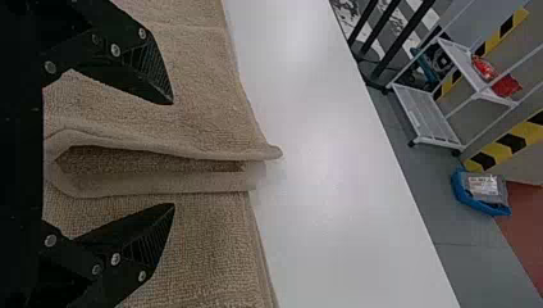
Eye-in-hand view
* **Euclidean the spot at pixel (278, 93)–the spot at pixel (324, 84) (centimetres):** 7.9
* **3D distance between the spot at pixel (503, 131) and the spot at pixel (254, 220) (centimetres):** 202.9
* **the spot at pixel (509, 50) depth from viewpoint (centimetres):** 171.9
* **front-most of the spot at pixel (278, 93), the spot at pixel (254, 220):** spot at pixel (254, 220)
* **excess range of the spot at pixel (503, 131) relative to the spot at pixel (309, 238) (centimetres):** 144.5
* **the spot at pixel (324, 84) vs the spot at pixel (109, 58) farther:** spot at pixel (324, 84)
